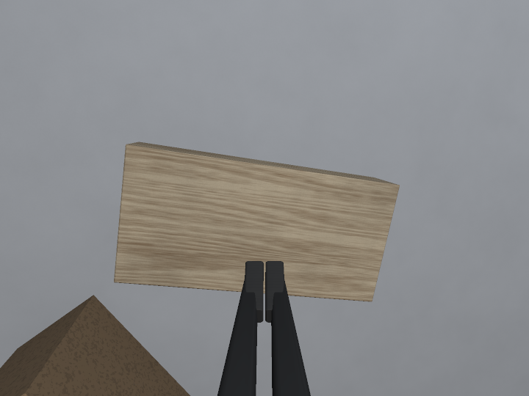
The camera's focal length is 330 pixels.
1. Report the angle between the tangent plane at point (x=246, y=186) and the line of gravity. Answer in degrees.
90 deg
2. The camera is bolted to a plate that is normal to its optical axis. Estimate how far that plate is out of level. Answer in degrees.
15 deg
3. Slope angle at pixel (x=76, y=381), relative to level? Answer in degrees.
90 deg
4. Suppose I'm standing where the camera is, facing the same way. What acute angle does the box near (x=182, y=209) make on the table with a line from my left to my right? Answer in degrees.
9 deg
